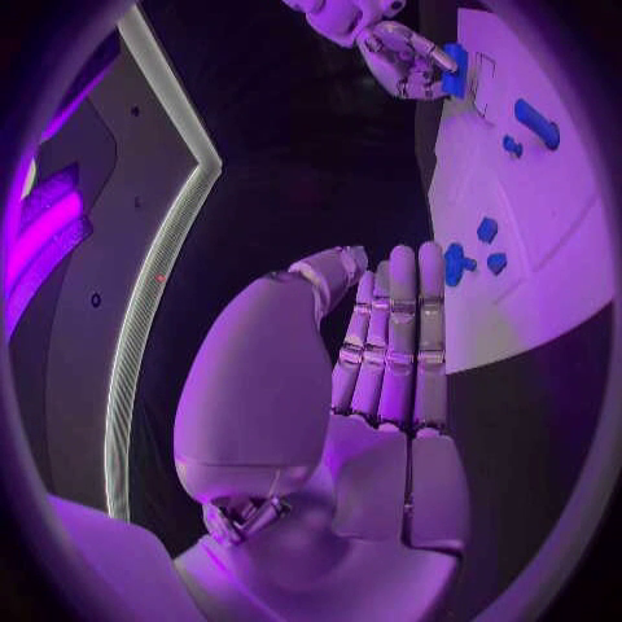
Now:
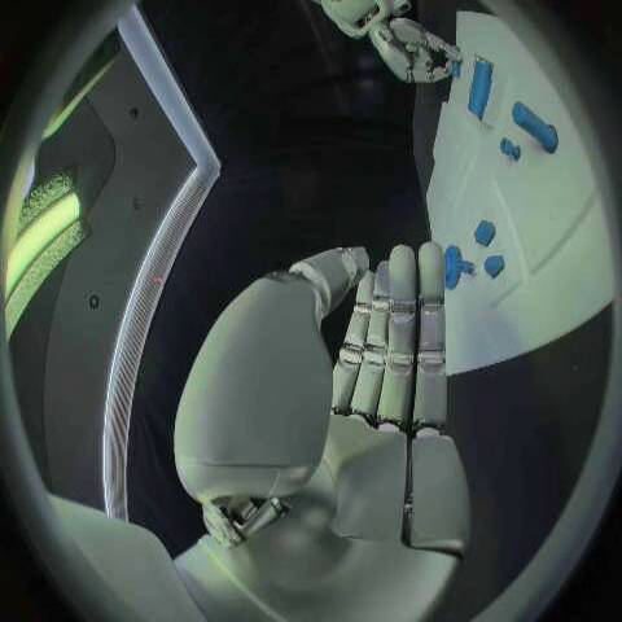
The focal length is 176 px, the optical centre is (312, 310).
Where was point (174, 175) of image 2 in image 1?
[175, 174]
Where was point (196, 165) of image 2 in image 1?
[197, 163]
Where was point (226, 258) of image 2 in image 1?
[227, 257]
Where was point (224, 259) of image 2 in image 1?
[226, 258]
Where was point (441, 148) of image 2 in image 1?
[442, 146]
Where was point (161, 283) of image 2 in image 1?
[162, 281]
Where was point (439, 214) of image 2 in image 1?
[441, 212]
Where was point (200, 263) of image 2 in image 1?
[201, 262]
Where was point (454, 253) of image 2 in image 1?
[456, 250]
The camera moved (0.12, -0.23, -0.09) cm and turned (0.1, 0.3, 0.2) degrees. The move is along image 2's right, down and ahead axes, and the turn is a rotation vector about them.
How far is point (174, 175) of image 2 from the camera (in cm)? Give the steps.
In image 1: (175, 174)
Lens distortion: too large to triangulate
Depth by eye ≈ 116.0 cm
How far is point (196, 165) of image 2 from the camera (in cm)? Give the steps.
In image 1: (197, 163)
Lens distortion: too large to triangulate
Depth by eye ≈ 133.5 cm
